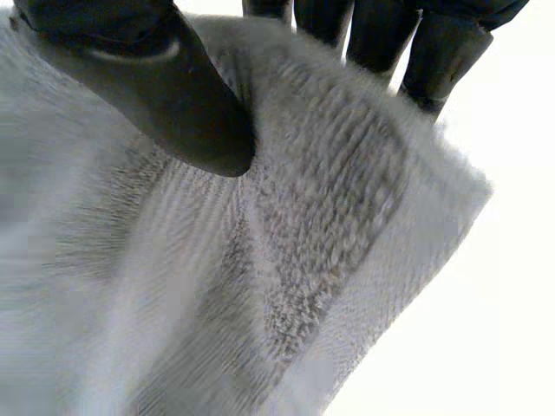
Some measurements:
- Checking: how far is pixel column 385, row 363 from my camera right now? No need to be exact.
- 0.45m or so.
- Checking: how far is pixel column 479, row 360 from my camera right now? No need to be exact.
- 0.44m or so.
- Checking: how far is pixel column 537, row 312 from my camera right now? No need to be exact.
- 0.43m or so.
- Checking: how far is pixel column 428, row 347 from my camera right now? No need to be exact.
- 0.45m or so.
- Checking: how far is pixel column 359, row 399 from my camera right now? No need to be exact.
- 0.43m or so.
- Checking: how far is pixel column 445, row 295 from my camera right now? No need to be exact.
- 0.46m or so.
